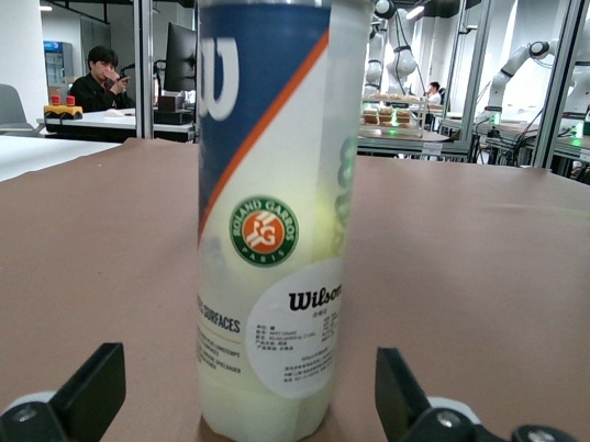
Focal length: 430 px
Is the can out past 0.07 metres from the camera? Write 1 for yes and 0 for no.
1
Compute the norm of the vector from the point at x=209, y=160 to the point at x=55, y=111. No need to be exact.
My estimate is 1.97 metres.
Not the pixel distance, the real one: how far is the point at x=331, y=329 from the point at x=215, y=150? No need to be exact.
Close to 0.10 metres.
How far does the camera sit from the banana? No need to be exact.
I'd need a view that shows the banana, and this one doesn't.
